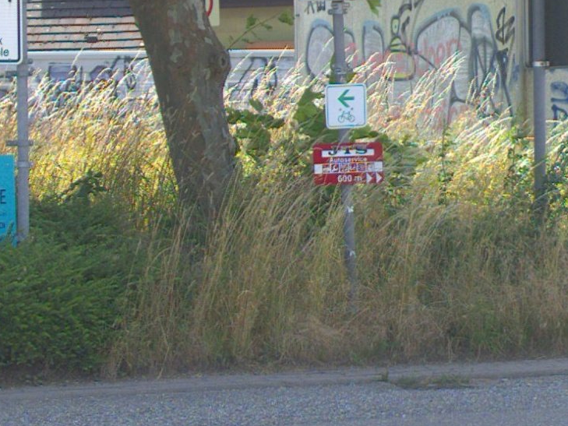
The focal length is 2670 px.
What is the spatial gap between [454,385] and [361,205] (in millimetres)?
1440

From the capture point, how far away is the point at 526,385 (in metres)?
13.8

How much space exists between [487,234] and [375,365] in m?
1.53

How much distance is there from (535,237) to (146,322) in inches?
110

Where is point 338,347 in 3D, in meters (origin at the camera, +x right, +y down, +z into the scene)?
(0.29, 0.72, 14.39)

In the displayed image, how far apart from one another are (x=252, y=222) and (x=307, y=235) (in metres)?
0.43

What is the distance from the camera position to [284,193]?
54.4 ft

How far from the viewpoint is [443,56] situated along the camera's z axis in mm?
25503

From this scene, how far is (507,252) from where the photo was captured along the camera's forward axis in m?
15.4

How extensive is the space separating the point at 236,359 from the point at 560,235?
8.43ft

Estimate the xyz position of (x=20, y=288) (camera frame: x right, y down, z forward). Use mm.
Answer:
(-1354, 385, 13735)

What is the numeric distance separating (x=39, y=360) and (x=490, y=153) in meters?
7.28

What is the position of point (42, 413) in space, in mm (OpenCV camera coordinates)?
(-1136, 939, 12607)

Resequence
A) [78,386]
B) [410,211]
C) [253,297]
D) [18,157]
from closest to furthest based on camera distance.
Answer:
1. [78,386]
2. [253,297]
3. [410,211]
4. [18,157]

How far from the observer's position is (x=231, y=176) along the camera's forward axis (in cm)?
1701

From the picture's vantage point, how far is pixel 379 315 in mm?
14779

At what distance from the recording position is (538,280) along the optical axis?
1529 centimetres

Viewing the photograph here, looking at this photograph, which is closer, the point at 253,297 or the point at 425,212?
the point at 253,297

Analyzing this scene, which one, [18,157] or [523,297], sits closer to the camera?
[523,297]

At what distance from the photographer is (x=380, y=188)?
48.7 ft

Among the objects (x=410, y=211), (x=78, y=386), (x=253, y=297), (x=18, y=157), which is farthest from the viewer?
(x=18, y=157)

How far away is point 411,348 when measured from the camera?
14.6 meters
